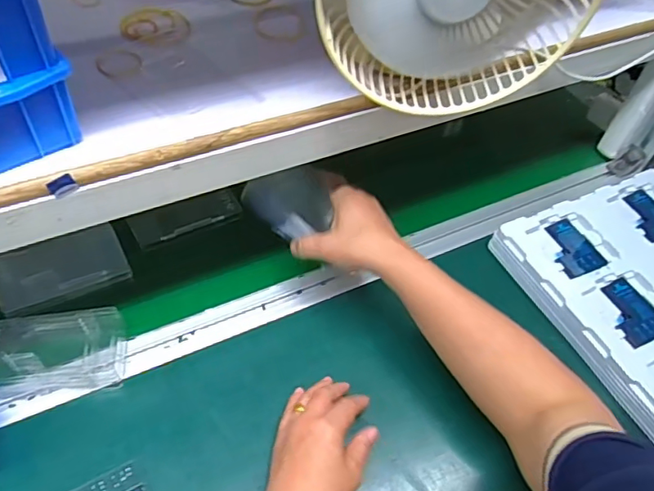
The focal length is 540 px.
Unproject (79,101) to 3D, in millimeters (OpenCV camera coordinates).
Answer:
(-193, -111, 431)

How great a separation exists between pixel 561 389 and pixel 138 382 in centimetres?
39.5

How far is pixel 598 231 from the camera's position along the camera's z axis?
681mm

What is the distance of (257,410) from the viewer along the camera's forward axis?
20.40 inches

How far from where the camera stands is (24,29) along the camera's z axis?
327 mm

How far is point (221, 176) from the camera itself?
1.553ft

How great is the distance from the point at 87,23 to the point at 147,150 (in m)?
0.176

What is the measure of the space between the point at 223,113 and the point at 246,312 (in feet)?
0.776

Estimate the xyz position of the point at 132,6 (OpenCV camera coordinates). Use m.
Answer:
(-0.183, -0.222, 0.527)

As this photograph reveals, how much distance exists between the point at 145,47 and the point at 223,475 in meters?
0.383

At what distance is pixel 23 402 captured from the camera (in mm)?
503

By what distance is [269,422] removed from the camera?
511 millimetres

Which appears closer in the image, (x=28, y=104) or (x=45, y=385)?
(x=28, y=104)

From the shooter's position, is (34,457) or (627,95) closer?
(34,457)

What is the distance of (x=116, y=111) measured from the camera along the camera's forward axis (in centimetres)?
42.9

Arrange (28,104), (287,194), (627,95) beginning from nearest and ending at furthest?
(28,104)
(287,194)
(627,95)

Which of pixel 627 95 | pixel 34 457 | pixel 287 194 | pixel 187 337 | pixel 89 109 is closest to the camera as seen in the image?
pixel 89 109

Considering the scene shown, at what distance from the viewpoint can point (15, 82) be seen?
33.9 centimetres

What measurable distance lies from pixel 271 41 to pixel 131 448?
15.53 inches

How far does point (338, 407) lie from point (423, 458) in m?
0.108

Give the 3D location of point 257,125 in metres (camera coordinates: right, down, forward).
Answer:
(-0.056, -0.094, 0.441)

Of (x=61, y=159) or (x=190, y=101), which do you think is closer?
(x=61, y=159)

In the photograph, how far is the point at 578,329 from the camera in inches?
23.11
